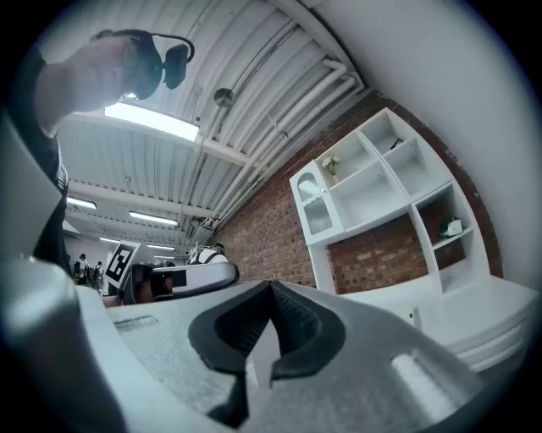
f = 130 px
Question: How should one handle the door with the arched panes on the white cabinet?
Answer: It should be opened and closed gently to avoid damaging its panes or hinges.

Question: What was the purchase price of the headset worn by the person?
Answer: The photo does not reveal its price.

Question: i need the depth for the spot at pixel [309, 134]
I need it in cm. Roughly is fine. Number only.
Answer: 145

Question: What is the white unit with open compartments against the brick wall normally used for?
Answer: It is normally used for storing and displaying household items.

